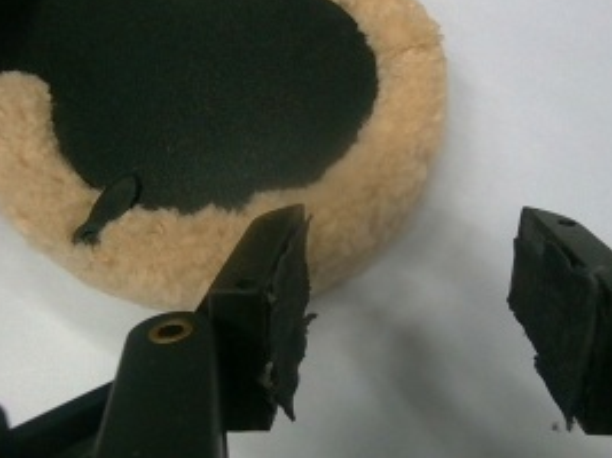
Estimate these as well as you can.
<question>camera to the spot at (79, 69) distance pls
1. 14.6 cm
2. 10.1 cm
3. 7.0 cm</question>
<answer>1.</answer>
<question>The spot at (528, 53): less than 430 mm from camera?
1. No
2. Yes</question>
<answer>2.</answer>
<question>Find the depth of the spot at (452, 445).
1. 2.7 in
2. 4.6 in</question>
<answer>2.</answer>
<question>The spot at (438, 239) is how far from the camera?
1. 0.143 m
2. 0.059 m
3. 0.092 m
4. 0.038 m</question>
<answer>1.</answer>
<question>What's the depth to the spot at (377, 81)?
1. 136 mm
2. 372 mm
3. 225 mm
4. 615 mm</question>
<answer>1.</answer>
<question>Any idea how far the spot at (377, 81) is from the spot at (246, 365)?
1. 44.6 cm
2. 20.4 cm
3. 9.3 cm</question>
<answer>3.</answer>
